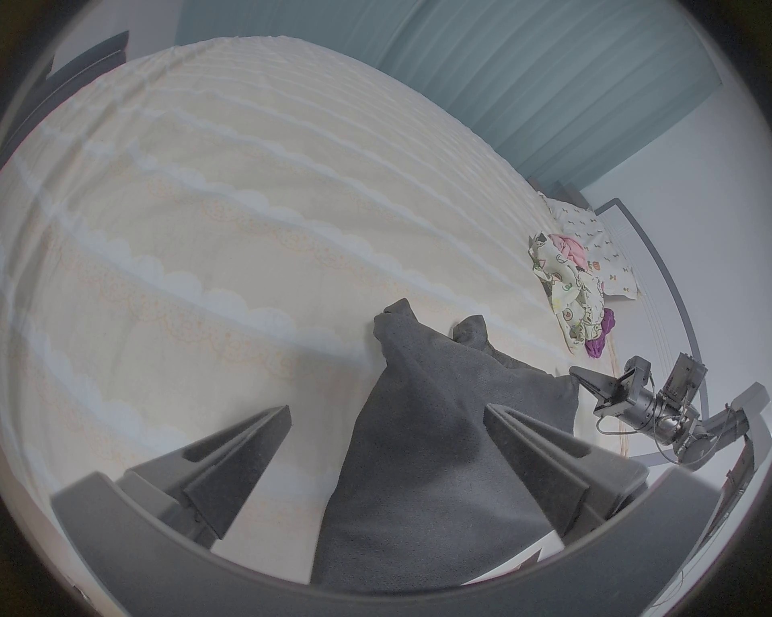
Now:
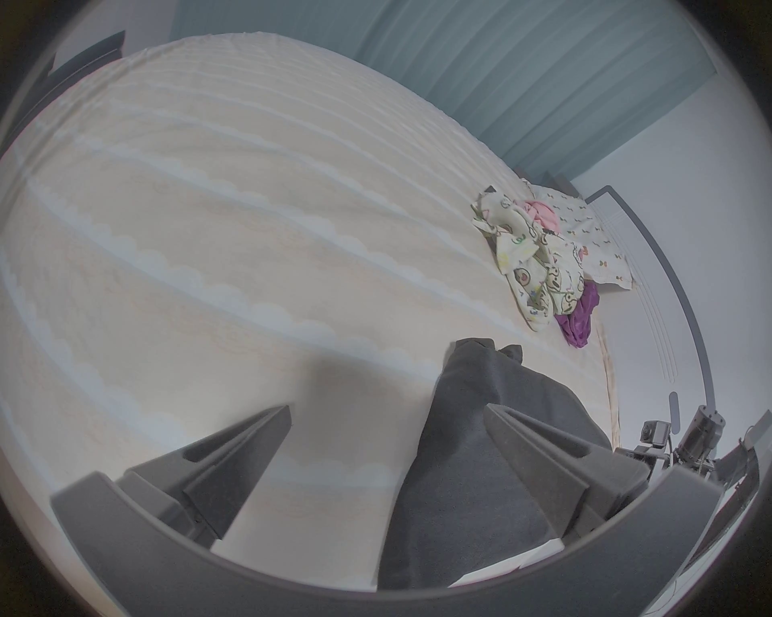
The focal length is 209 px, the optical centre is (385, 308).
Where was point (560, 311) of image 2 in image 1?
[590, 338]
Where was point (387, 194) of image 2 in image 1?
[498, 266]
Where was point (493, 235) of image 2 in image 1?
[549, 283]
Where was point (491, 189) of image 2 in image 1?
[543, 238]
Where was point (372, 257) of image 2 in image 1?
[508, 328]
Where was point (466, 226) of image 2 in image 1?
[532, 278]
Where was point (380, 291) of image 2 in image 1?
[516, 352]
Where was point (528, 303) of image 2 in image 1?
[571, 334]
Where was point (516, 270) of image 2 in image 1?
[564, 310]
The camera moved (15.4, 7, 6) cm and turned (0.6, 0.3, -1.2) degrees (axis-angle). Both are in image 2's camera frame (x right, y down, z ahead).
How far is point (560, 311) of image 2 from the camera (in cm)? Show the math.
Same point in image 1: (590, 338)
Lens distortion: too large to triangulate
Estimated depth ≈ 27.0 cm
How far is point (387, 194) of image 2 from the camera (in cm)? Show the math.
Same point in image 1: (498, 266)
Lens distortion: too large to triangulate
Estimated depth ≈ 20.9 cm
